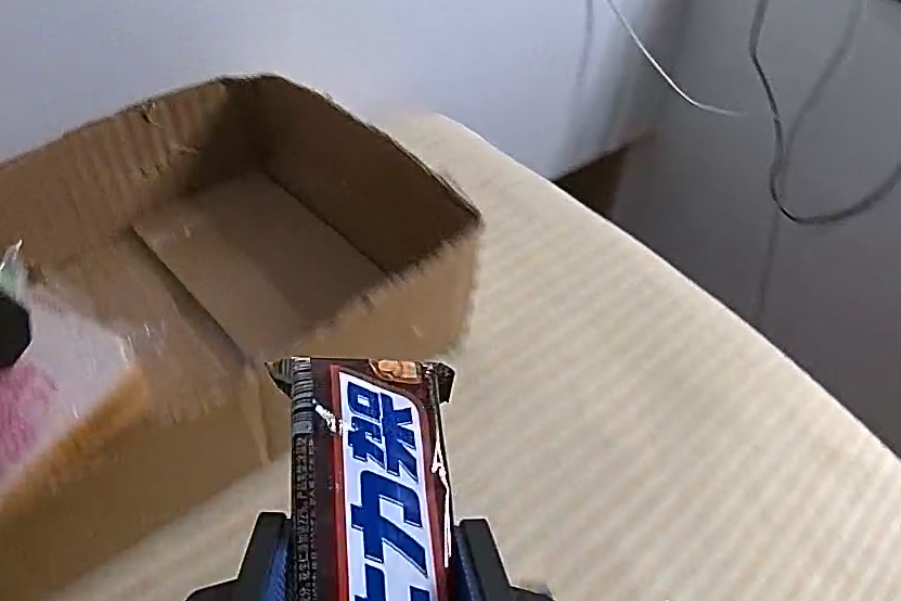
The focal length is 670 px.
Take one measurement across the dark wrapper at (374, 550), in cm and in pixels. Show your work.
Physical size ≈ 2.6 cm
Edges: (293, 551), (449, 550)
Apparent size = √((449 - 293)² + (551 - 550)²) = 156 px
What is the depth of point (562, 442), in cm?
24.4
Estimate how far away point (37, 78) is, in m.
0.26
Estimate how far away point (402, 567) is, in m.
0.11
